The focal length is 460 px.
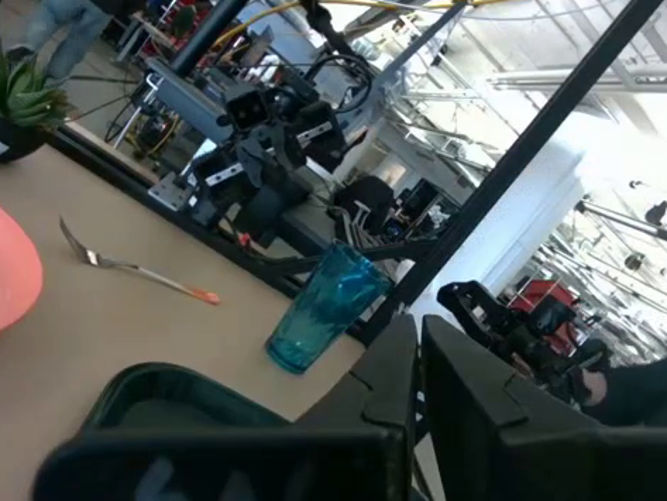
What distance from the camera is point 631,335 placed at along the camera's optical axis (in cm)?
436.1

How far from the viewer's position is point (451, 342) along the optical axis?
0.086 meters

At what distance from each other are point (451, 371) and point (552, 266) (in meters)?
5.000

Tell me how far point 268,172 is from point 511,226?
3.795 m

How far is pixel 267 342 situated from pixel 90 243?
24.9 cm

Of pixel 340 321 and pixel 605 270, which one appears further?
pixel 605 270

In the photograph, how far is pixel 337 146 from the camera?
59.8cm

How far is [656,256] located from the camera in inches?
162.90

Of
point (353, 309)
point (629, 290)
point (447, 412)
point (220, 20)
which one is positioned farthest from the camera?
point (629, 290)

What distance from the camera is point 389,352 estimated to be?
0.082 m

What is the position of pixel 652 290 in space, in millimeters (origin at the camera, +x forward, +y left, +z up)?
(4213, -3155, -392)

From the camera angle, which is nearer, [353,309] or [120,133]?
[353,309]

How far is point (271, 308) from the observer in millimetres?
778

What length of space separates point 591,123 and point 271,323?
3.876 meters

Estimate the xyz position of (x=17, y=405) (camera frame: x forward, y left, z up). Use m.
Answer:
(0.320, 0.208, -0.103)

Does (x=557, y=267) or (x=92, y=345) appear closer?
(x=92, y=345)

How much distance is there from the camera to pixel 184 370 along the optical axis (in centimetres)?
42.3

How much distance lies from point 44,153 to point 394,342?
2.513ft

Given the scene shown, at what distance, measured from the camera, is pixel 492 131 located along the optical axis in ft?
15.791

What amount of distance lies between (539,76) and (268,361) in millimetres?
3830

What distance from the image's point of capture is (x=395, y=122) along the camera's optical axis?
17.585ft

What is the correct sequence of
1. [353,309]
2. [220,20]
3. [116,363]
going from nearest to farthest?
[116,363] → [353,309] → [220,20]

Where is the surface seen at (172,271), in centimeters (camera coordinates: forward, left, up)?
(64.7, 21.8, -2.9)
